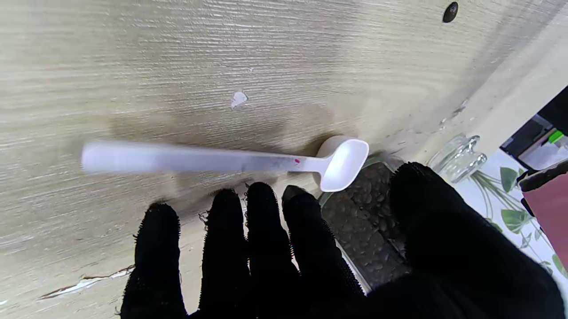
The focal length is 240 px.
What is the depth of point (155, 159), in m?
0.115
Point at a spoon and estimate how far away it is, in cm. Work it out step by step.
Pixel: (222, 160)
Opposite edges: (82, 169), (364, 163)
Size in pixels = √((364 − 82)² + (169 − 163)²) = 282 px
Actual size ≈ 17.7 cm
Distance from the camera = focal length × actual size ÷ size in pixels = 240 × 17.7 ÷ 282 = 15.1 cm
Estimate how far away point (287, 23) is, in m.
0.100
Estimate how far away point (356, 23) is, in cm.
11.9
